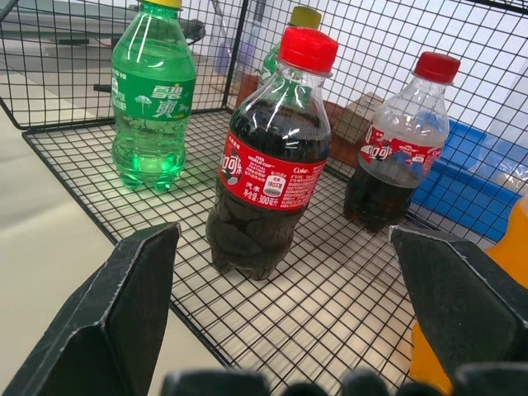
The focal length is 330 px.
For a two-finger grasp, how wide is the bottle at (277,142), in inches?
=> ~2 in
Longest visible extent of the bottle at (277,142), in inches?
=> ~6 in
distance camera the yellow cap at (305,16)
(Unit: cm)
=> ~31 cm
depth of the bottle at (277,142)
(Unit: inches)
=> ~7 in
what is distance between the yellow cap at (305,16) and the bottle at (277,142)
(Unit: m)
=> ~0.20 m
